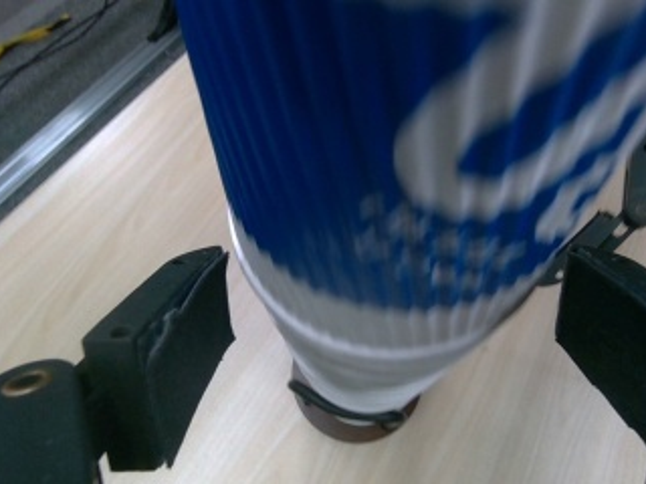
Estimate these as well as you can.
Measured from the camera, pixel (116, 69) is 141cm away.
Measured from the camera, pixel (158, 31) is 146cm away.
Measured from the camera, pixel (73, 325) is 39cm away.
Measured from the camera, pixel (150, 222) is 43cm away.
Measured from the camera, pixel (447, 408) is 35cm away.
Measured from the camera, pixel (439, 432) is 35cm away.
